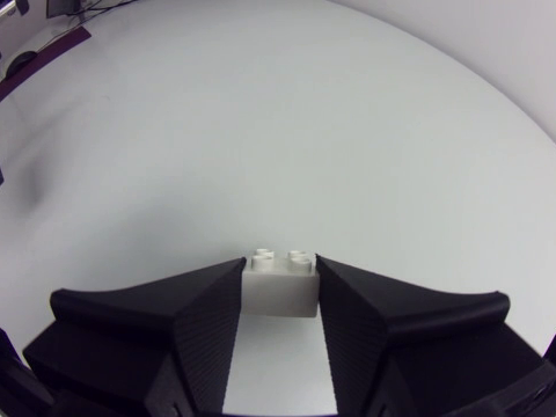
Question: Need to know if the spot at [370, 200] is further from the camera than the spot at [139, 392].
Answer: yep

